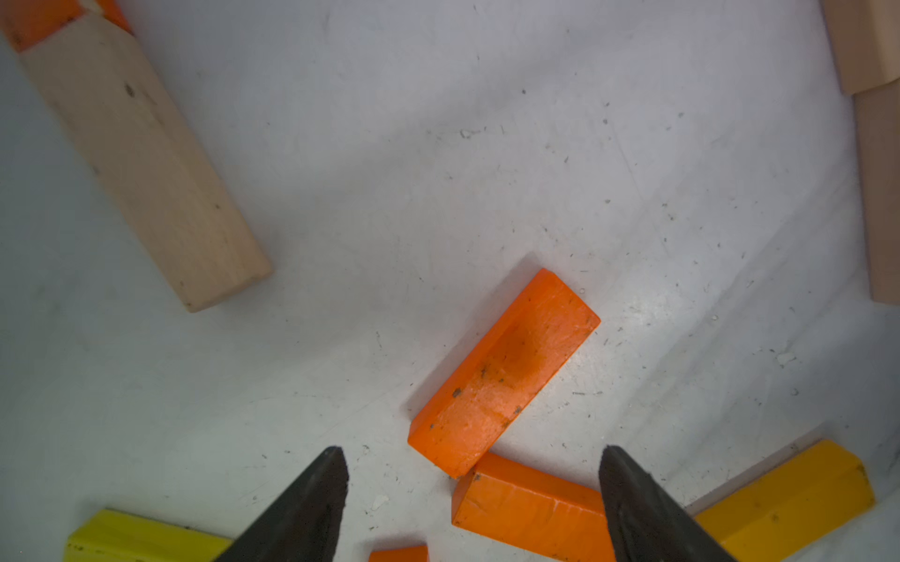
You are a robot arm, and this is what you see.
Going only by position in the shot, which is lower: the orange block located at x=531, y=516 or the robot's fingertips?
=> the orange block located at x=531, y=516
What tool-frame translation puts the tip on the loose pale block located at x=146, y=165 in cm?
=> left by 11.0 centimeters; up by 7.3 centimeters; forward by 5.2 centimeters
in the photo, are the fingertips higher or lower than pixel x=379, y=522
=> higher
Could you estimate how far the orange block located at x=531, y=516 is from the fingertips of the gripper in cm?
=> 7.1 centimeters
